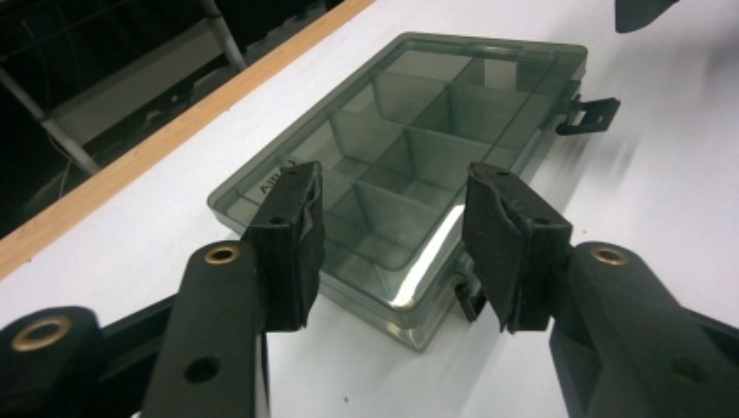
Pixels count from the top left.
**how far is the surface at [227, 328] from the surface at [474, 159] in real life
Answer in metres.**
0.167 m

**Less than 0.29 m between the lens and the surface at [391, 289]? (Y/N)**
Y

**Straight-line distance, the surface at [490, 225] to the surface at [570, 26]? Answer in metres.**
0.333 m

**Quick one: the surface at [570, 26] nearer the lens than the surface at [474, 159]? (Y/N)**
N

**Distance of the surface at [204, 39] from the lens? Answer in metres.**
1.669 m

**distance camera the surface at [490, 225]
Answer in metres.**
0.095 m

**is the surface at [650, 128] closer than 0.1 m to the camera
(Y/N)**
N

